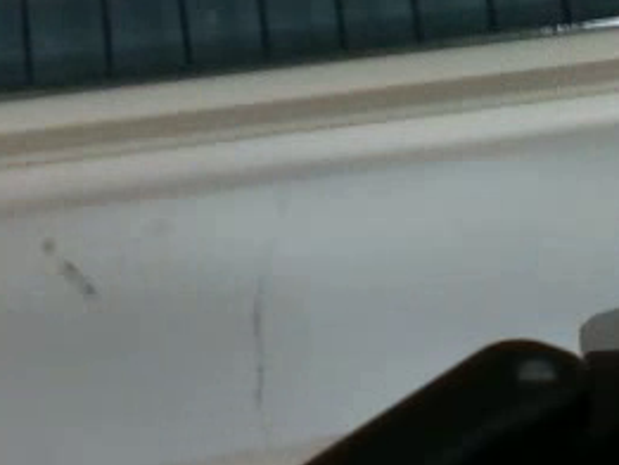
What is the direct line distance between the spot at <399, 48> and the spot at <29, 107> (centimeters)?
11.6
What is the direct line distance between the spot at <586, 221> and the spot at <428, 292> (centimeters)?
6.0
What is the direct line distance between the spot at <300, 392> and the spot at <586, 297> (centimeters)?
10.0
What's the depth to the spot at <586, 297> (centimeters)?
47.6
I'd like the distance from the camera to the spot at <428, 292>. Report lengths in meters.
0.480
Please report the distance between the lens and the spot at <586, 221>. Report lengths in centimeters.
48.2
